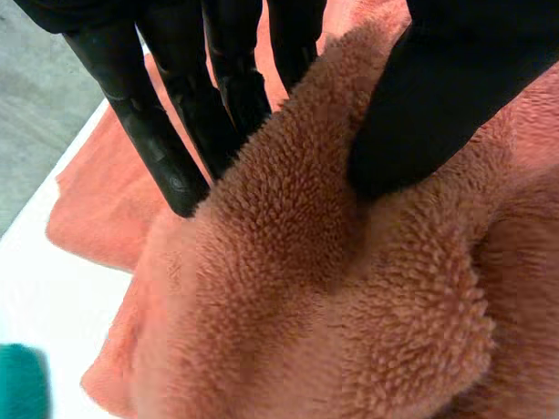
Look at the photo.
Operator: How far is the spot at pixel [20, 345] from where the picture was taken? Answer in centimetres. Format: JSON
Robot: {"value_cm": 25.6}
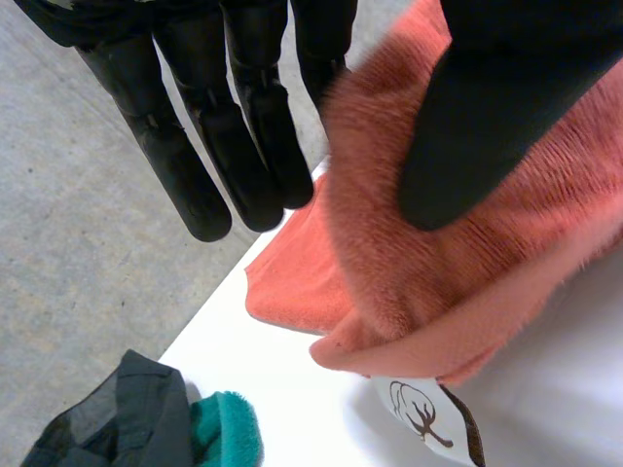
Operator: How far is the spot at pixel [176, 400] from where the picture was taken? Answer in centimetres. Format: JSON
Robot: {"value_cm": 35.1}
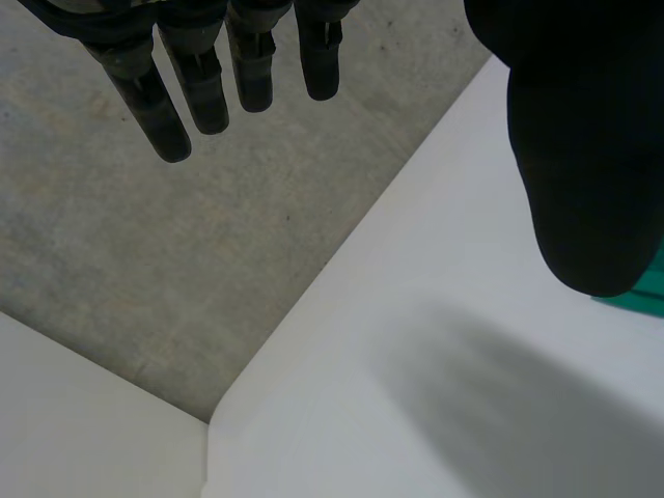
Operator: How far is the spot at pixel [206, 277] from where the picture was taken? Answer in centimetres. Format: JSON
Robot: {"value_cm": 64.7}
